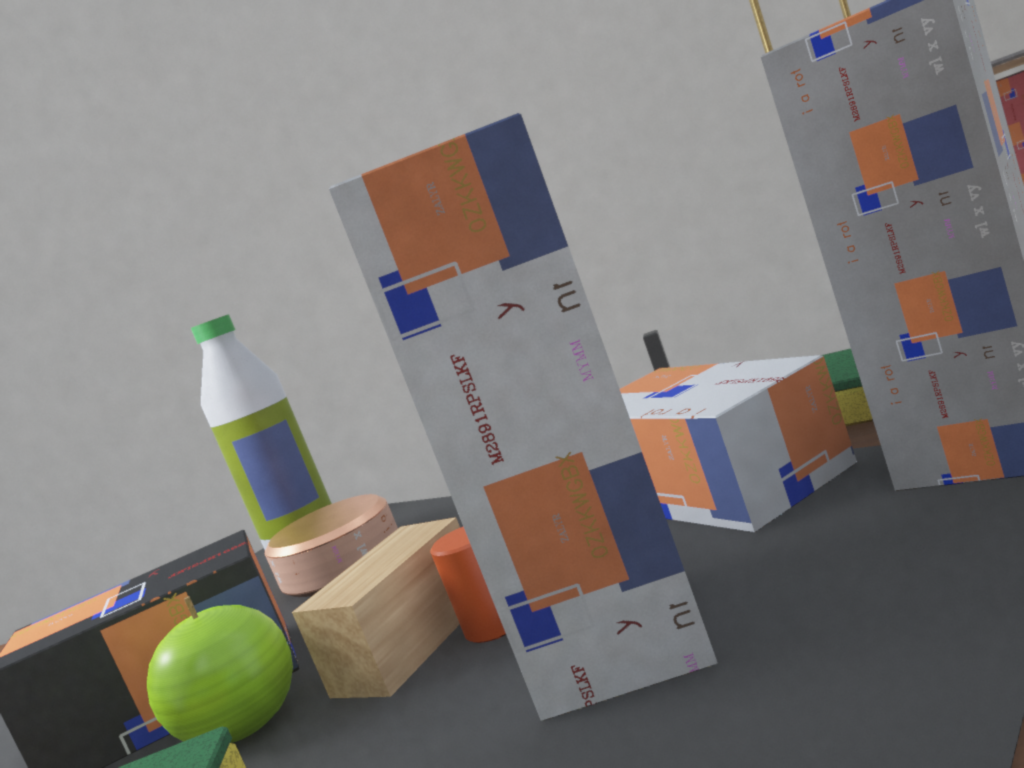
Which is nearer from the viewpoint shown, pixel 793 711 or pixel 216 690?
pixel 793 711

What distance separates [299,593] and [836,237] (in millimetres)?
378

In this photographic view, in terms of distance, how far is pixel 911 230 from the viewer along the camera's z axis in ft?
1.153

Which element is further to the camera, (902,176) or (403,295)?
(902,176)

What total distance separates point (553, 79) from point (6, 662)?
10.653ft

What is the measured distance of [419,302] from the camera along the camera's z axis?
289mm

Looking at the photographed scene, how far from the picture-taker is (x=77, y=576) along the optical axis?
12.481 ft

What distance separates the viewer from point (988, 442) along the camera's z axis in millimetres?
363

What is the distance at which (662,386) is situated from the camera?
487 millimetres

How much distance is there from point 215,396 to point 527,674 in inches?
16.47

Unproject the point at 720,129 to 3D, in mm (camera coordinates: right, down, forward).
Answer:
(802, -979, 3365)

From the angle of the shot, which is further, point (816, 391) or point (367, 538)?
point (367, 538)

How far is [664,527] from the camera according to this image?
0.300 meters

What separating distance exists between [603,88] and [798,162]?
3174 millimetres

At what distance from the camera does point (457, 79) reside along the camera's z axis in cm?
336.9

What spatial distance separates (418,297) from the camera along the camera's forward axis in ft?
0.947

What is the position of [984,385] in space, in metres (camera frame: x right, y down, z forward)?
(0.192, 0.001, 0.356)
